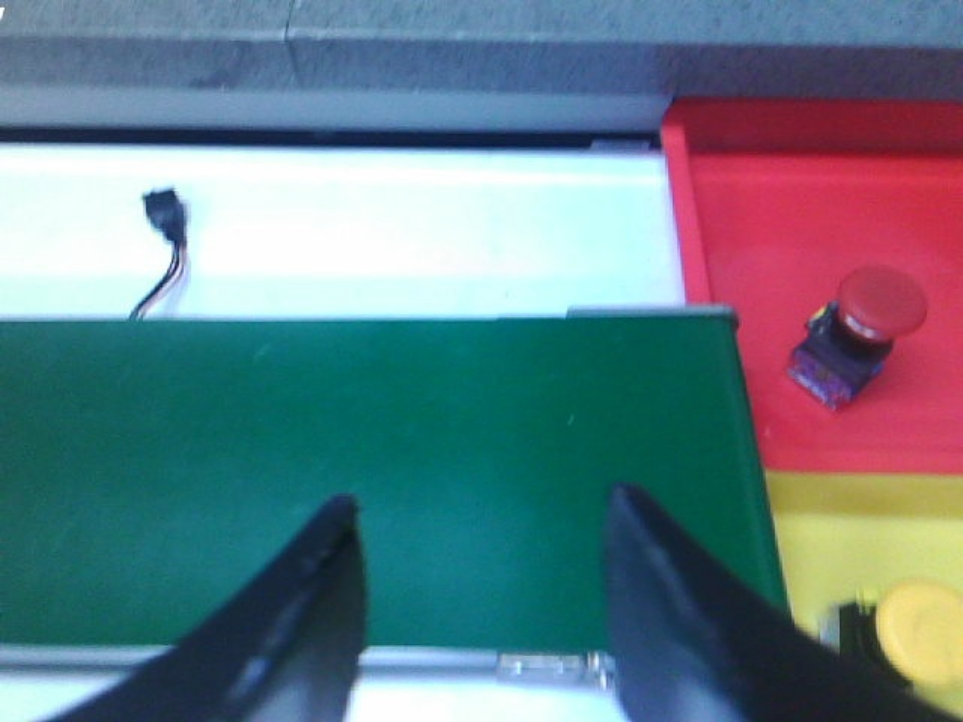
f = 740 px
> If the photo were a map with north at the top, would the yellow button at (918, 612) be north of the red button at (880, 301)?
no
> Suppose the yellow button at (918, 612) was the goal and the gripper had been traveling to the left as the camera sees it. Has it stopped short or overshot?
overshot
> Would a gripper nudging the red plastic tray at (798, 191) straight to the image's closest side edge push it right or left?
right
